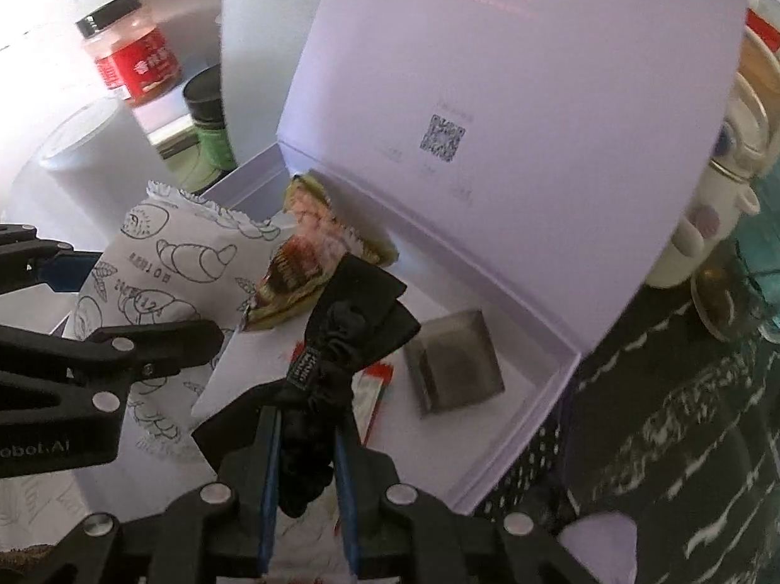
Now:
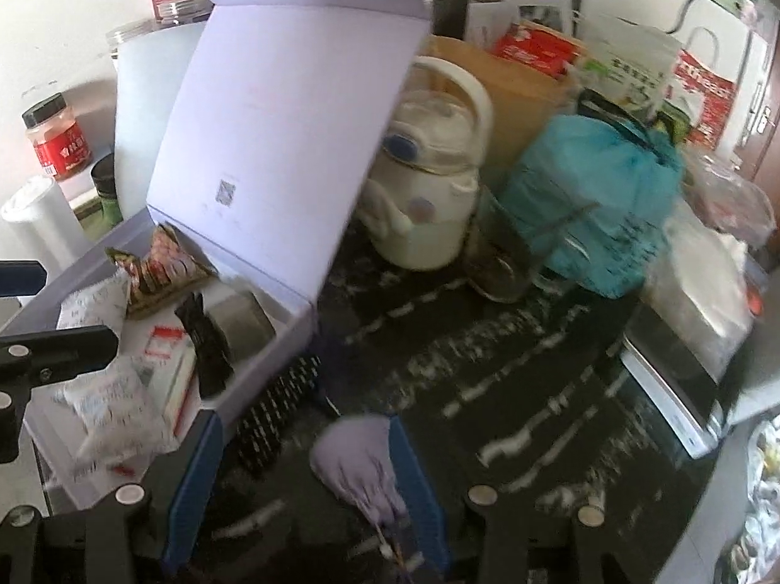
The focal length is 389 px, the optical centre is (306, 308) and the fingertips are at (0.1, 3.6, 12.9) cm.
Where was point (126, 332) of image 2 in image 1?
[243, 345]
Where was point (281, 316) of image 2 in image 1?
[521, 359]
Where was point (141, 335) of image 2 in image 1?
[270, 352]
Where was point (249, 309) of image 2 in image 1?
[473, 339]
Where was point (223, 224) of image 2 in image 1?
[433, 190]
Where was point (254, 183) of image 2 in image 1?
[502, 128]
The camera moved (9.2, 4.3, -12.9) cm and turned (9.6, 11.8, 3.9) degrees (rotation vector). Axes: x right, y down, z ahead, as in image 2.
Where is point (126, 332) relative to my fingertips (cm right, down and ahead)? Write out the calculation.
Same point in image 1: (243, 345)
Lens distortion: small
Without the rotation = (243, 345) rotated by (-9.6, -11.8, -3.9) degrees = (158, 424)
Shift in y = 424 − 332 = 92 px
Pixels from centre = 424 − 308 = 116 px
Depth = (focal length × move down − pixels from centre × move ahead) / shift = (389 × 4.3 − 116 × (-12.9)) / 92 = (1672.7 − (-1496.4)) / 92 = 3169.1 / 92 = 34.4 cm
Right of the camera ≈ -17.2 cm
Down from the camera ≈ 2.3 cm
Offset = (right, down, depth) − fingertips = (-17.2, 2.3, 34.4) − (0.1, 3.6, 12.9) = (-17.3, -1.3, 21.5) cm
Between the fingers? no
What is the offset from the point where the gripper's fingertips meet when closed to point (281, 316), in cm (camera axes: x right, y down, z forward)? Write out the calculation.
Same point in image 1: (521, 359)
Lens distortion: too large to triangulate
Depth by eye ≈ 33.3 cm
Right of the camera = (x − centre x) × depth / focal length = (281 − 306) × 33.3 / 389 = -2.1 cm
Down from the camera = (y − centre y) × depth / focal length = (316 − 308) × 33.3 / 389 = 0.7 cm
Offset = (right, down, depth) − fingertips = (-2.1, 0.7, 33.3) − (0.1, 3.6, 12.9) = (-2.2, -2.9, 20.4) cm
Between the fingers? no
